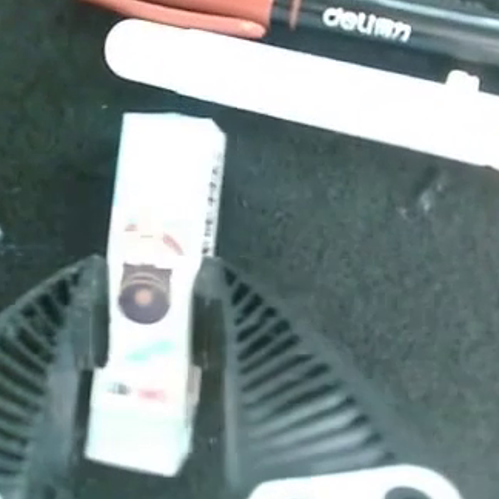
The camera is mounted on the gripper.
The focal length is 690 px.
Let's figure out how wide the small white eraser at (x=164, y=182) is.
About 1.5 centimeters
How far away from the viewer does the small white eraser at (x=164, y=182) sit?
About 12.9 centimeters
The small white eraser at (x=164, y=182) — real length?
About 6.4 centimeters
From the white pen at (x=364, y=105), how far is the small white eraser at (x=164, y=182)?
About 3.9 centimeters
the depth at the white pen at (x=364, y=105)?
About 12.8 centimeters
